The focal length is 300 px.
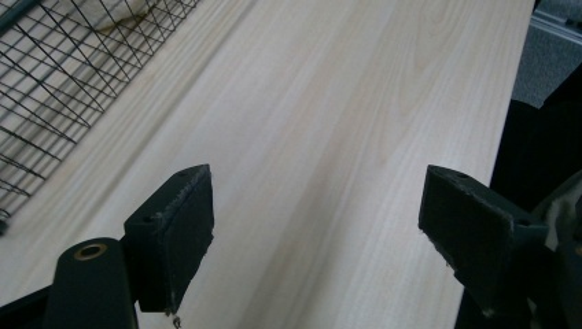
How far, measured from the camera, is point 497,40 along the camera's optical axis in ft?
0.776

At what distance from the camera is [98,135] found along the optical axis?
189mm

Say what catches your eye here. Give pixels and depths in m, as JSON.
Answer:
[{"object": "basket", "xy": [62, 76], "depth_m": 0.203}]

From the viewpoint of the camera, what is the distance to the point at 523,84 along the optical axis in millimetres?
1002

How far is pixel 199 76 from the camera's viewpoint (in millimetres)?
209

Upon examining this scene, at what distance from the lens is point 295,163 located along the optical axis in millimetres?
190

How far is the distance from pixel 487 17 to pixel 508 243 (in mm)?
255

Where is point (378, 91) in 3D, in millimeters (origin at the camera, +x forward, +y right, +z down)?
(213, 62, -53)

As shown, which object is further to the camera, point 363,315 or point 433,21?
point 433,21

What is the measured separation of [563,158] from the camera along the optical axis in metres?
0.305

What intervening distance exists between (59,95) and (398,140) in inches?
9.02

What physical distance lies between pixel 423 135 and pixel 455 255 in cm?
13.7

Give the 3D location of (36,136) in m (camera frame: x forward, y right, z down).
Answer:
(0.186, -0.161, -0.018)

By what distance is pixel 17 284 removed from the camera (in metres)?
0.158

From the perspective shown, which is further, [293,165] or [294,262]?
[293,165]

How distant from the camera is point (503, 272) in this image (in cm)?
6.6

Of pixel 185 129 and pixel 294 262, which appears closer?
pixel 294 262

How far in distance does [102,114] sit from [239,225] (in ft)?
0.387
